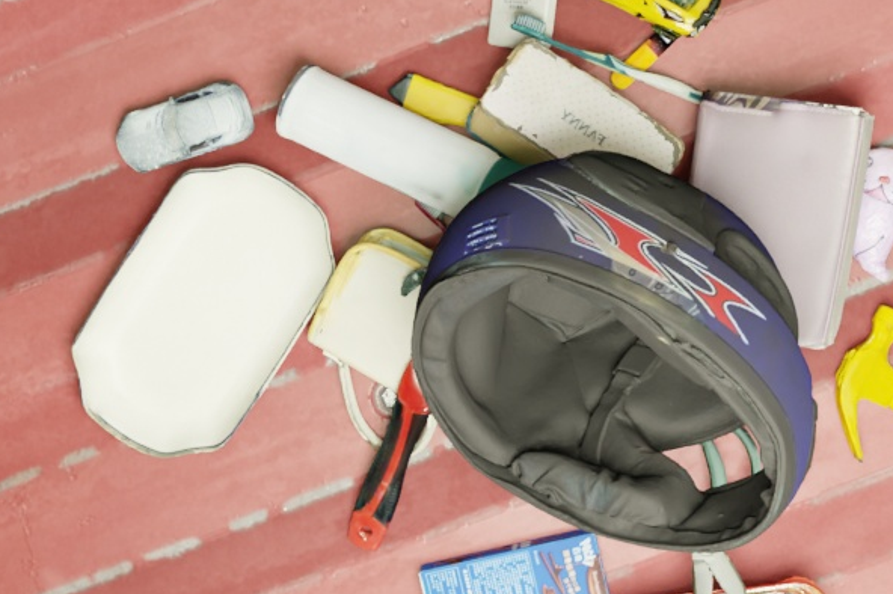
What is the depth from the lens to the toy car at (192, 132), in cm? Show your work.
Edges: (116, 149), (250, 104)
Actual span across the line of sight ≈ 12.1 cm
Span in the image = √((250 - 116)² + (149 - 104)²) = 141 px
Focal length ≈ 1380 px
Depth = focal length · actual span / span in the image = 1380 · 12.1 / 141 = 118.4 cm
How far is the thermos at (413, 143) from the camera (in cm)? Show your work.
Edges: (285, 90), (482, 189)
Actual span across the line of sight ≈ 18.4 cm
Span in the image = √((482 - 285)² + (189 - 90)²) = 220 px
Depth = focal length · actual span / span in the image = 1380 · 18.4 / 220 = 115.4 cm
